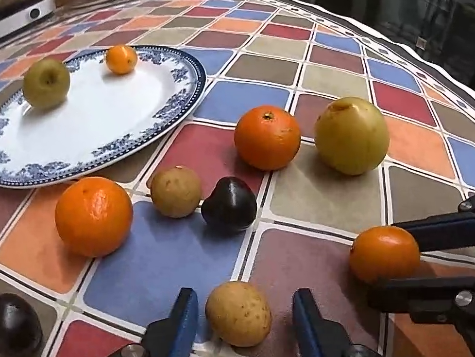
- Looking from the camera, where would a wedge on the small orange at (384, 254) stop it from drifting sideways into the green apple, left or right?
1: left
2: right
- 1: left
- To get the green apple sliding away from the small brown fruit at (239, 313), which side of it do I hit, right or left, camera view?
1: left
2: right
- 2: right
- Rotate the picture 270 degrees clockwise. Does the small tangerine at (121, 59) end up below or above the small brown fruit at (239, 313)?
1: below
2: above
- 1: below
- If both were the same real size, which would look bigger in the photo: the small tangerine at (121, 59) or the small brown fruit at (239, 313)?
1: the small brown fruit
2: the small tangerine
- 1: the small brown fruit
